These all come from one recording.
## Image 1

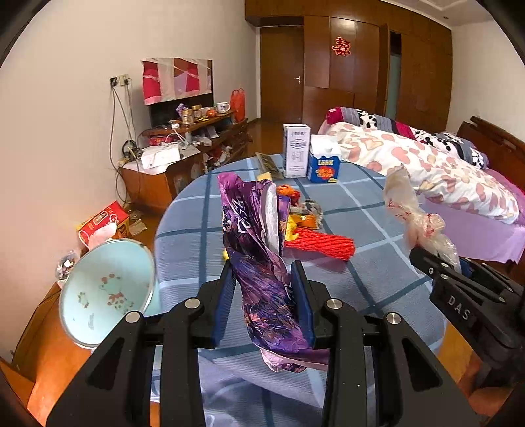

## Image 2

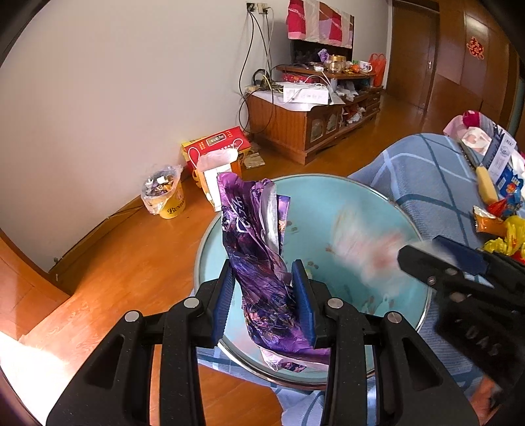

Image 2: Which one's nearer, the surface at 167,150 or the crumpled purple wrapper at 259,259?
the crumpled purple wrapper at 259,259
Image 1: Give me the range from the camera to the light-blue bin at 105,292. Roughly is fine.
32 cm
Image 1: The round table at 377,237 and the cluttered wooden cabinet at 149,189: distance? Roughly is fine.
132 cm
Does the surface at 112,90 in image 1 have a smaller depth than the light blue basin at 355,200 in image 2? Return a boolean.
false
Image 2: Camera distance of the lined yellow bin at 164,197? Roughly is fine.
87 cm
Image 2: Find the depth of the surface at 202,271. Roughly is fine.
17 cm
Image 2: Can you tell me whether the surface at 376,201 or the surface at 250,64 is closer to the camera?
the surface at 376,201
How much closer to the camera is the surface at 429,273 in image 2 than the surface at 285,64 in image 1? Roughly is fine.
294 cm
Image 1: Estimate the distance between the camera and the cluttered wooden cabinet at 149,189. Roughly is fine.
120 cm
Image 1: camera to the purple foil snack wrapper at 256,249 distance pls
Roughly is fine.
12 cm
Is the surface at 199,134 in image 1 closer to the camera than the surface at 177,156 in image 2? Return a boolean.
false
